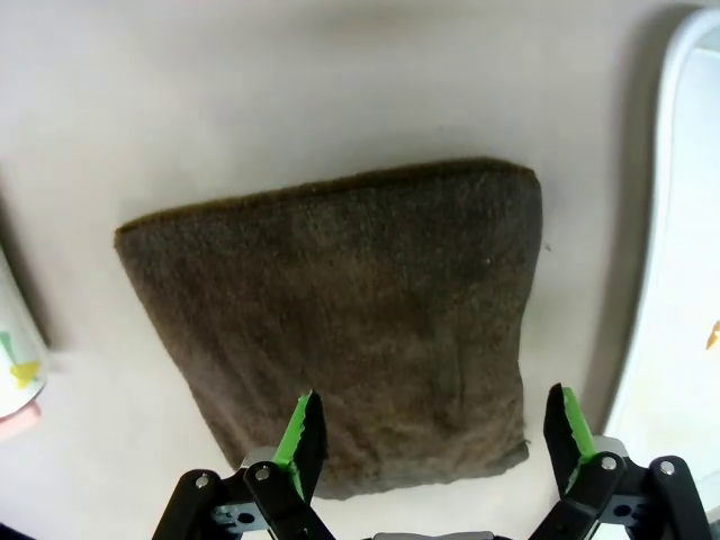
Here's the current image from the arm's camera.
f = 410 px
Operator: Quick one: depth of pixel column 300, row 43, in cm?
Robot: 11.6
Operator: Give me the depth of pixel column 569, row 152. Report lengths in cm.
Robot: 12.7
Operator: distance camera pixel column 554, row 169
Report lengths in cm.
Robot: 13.1
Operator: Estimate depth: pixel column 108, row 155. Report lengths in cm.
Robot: 13.4
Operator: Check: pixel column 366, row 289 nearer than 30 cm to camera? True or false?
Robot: True.
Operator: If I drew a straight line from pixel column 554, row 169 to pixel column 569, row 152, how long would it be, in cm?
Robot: 0.9
